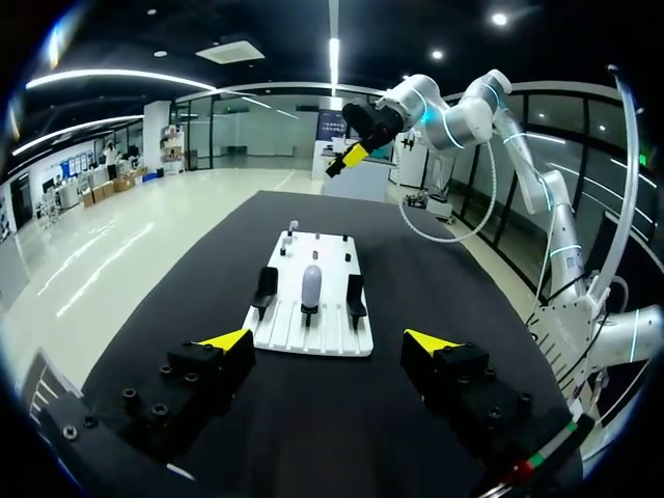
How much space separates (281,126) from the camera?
4.43 metres

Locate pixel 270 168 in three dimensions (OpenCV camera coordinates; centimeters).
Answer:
(-152.1, -195.9, 467.6)

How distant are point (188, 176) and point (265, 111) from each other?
236.8 cm

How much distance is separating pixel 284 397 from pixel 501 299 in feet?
1.41

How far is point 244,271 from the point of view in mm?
343

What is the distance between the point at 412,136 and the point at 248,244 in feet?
10.31

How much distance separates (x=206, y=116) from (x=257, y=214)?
230.83 inches

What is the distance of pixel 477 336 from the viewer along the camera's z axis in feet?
0.85

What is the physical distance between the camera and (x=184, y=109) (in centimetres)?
390.1

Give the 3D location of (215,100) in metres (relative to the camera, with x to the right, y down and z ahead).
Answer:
(-3.110, -3.947, 3.983)

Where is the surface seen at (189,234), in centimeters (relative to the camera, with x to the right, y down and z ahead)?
(-145.0, -17.6, 181.6)

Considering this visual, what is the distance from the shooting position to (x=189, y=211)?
7.712 feet

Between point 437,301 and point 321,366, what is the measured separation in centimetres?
22.2

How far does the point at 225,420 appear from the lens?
138mm

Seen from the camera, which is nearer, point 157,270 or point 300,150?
point 157,270

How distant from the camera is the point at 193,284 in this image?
29.3cm

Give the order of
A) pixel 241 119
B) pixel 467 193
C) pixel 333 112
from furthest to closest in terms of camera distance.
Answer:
1. pixel 241 119
2. pixel 333 112
3. pixel 467 193

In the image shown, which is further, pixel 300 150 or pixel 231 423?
pixel 300 150

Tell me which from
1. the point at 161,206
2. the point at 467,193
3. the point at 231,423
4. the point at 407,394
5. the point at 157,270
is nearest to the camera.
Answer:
the point at 231,423

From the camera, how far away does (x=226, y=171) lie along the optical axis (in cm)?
427.2

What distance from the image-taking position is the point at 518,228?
200.0 cm

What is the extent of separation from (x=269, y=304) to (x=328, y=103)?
197.64 inches

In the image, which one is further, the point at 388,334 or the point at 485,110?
the point at 485,110
